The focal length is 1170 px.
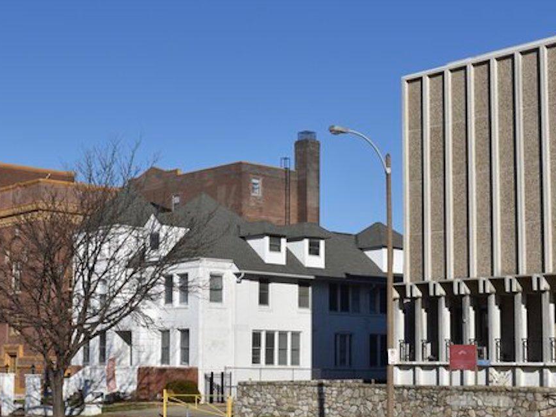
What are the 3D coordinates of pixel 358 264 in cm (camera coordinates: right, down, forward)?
(464, 322, 6827)

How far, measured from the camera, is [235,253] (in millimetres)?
61787

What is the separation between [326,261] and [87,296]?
21251mm

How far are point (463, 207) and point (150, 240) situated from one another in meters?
16.1

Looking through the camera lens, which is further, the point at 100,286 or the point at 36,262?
the point at 100,286

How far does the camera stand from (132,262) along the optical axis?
50900mm

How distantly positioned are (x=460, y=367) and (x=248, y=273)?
21.2 m

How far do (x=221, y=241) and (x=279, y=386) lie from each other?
19.0 meters

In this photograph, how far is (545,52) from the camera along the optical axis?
44.4 m

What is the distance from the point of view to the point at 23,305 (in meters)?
49.9

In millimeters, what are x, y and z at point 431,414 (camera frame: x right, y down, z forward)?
(5052, 6822, 39263)

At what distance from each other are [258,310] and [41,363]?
15.8 meters

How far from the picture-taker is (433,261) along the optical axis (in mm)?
48626

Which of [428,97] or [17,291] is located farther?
[17,291]

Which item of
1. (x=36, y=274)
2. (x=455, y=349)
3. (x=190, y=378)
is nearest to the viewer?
(x=455, y=349)

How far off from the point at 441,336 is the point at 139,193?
21538 mm

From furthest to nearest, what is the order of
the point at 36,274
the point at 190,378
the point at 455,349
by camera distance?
the point at 190,378 → the point at 36,274 → the point at 455,349

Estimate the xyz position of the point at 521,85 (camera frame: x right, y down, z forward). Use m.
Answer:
(9.28, -4.68, 45.24)

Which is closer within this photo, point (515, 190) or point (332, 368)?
point (515, 190)

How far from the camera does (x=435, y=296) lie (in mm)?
47578

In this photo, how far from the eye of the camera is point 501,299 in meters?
45.2

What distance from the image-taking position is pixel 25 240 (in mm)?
52653

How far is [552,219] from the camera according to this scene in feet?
144
